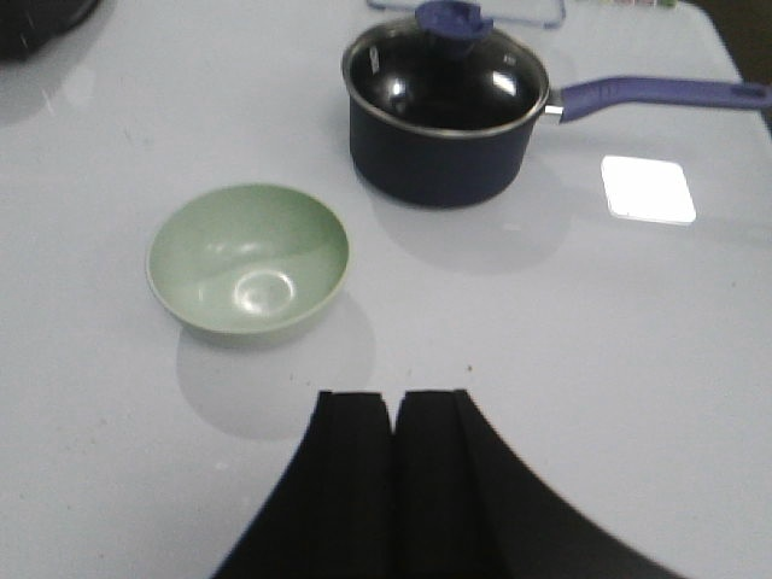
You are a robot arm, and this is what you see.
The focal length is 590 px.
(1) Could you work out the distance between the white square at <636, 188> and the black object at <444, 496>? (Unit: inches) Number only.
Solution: 20.9
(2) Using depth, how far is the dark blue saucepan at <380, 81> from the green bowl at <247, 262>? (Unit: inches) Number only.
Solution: 7.1
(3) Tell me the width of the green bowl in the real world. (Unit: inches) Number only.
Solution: 5.3
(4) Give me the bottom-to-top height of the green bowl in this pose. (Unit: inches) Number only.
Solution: 2.0
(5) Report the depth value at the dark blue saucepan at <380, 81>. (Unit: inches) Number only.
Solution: 18.9
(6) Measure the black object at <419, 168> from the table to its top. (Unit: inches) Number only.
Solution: 3.0
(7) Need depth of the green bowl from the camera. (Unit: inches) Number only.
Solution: 18.5
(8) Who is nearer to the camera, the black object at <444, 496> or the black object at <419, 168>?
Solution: black object at <444, 496>
